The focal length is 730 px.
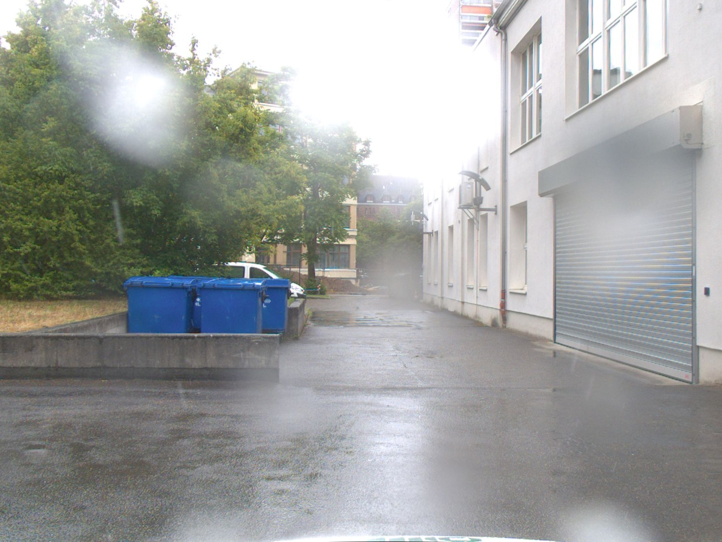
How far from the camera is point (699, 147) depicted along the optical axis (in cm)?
999

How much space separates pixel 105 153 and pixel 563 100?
1230 cm

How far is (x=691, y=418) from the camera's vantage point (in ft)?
24.0

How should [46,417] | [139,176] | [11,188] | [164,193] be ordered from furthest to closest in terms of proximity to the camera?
[164,193], [139,176], [11,188], [46,417]

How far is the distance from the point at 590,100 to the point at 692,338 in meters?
6.38

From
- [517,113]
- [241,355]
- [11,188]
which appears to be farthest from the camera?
[517,113]

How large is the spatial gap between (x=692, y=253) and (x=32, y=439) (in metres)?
9.13

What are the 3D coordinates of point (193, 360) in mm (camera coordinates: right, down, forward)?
(-2085, 1057, 9168)

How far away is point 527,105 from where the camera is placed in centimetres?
2013

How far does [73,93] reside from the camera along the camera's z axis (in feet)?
56.1

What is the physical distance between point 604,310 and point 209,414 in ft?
26.9

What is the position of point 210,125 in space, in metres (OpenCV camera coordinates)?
(-3.83, -3.53, 18.63)

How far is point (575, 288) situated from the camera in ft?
50.0

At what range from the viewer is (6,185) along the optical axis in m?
17.0

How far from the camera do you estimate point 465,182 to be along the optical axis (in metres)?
26.4

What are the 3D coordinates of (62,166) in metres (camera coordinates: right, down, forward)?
(-6.80, -2.27, 16.85)

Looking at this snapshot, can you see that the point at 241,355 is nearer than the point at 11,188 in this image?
Yes

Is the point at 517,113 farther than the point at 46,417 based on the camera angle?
Yes

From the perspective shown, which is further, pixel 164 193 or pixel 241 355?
pixel 164 193

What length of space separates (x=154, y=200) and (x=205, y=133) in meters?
2.10

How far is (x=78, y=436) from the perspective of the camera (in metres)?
9.01

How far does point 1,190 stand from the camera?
17.0 m

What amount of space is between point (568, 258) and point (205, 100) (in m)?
9.23
